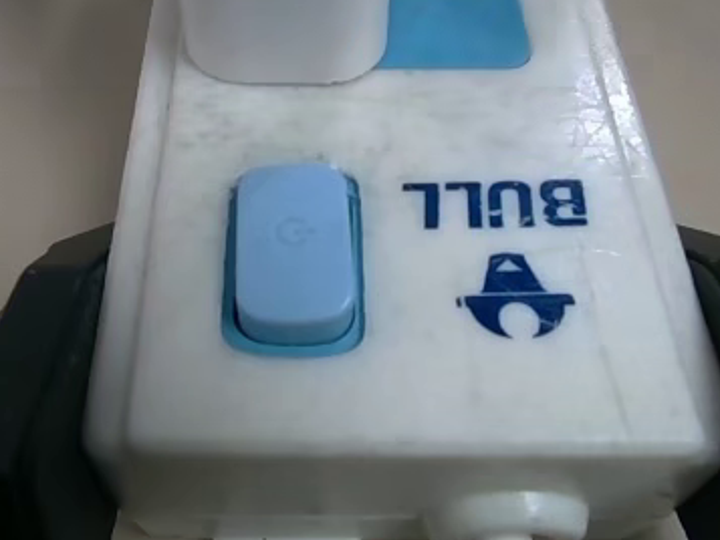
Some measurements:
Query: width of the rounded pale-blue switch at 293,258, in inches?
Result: ~0.4 inches
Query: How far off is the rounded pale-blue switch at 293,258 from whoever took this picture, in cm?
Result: ~7.2 centimeters
